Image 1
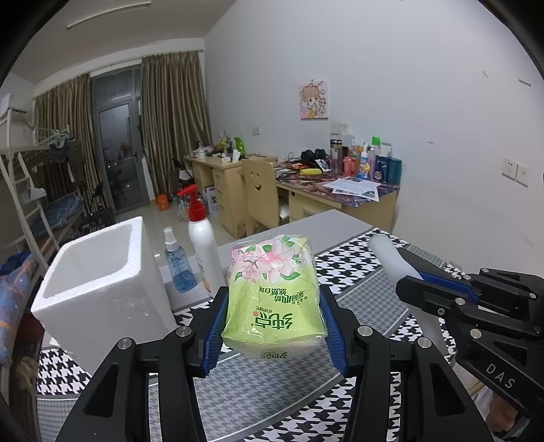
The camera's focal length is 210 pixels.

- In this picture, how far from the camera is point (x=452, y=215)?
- About 32.0 inches
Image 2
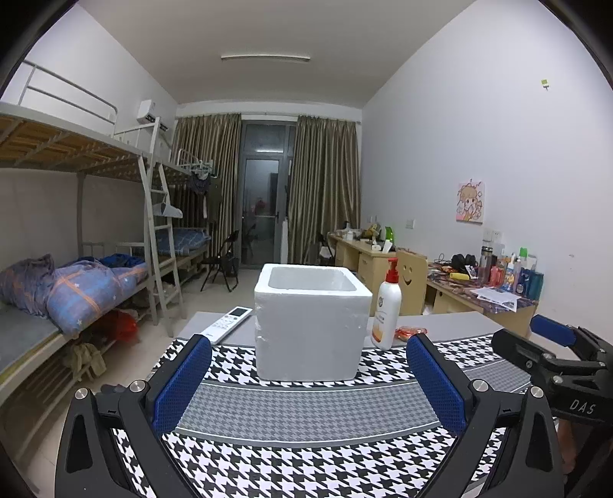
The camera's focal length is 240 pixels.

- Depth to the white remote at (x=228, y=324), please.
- About 20.1 inches
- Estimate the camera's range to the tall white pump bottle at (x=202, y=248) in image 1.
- About 12.1 inches
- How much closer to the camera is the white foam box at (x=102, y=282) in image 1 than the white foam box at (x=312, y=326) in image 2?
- 7.4 inches
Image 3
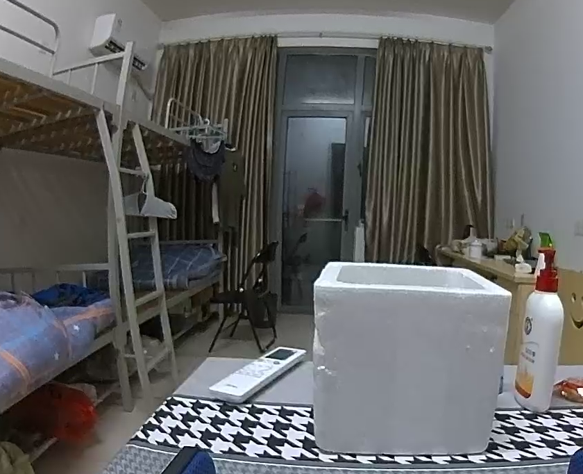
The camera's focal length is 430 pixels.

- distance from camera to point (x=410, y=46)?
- About 151.2 inches
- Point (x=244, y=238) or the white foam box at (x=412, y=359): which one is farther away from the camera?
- Point (x=244, y=238)
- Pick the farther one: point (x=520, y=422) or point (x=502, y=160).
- Point (x=502, y=160)
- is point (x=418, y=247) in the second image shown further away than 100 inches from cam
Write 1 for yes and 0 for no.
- 0
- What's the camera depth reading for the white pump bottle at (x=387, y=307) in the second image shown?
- About 18.1 inches
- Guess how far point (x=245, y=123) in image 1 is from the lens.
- About 89.2 inches
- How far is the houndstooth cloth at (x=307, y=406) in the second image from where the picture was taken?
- About 12.1 inches
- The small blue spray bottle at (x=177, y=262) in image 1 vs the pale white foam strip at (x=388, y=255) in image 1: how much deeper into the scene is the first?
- About 8.5 inches
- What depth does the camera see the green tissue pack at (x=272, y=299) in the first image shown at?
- About 4.3 inches
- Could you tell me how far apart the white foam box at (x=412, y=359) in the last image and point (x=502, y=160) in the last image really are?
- About 147.5 inches
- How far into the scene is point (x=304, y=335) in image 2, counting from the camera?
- About 13.5 inches
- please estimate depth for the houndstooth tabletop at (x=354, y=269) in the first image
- About 16.4 inches
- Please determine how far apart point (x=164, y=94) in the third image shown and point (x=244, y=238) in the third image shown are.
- About 69.9 inches
